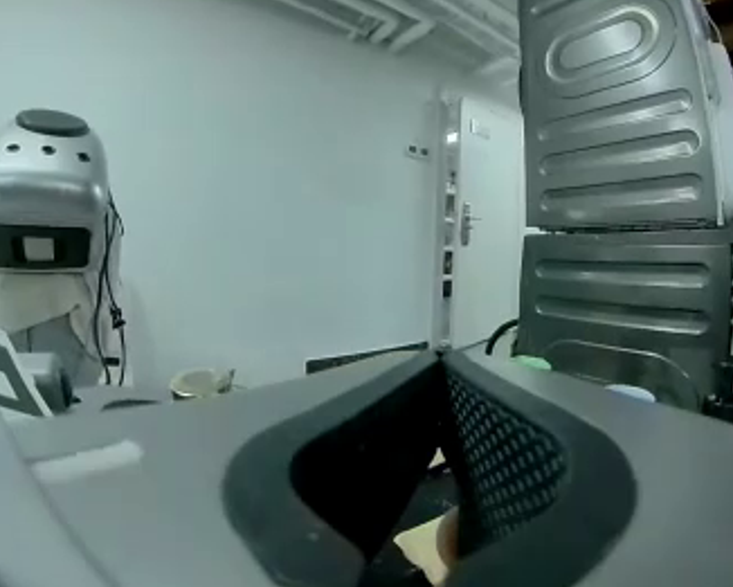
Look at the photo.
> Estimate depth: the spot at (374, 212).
approximately 2.185 m
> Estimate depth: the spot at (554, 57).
approximately 0.648 m
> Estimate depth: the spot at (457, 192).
approximately 2.337 m
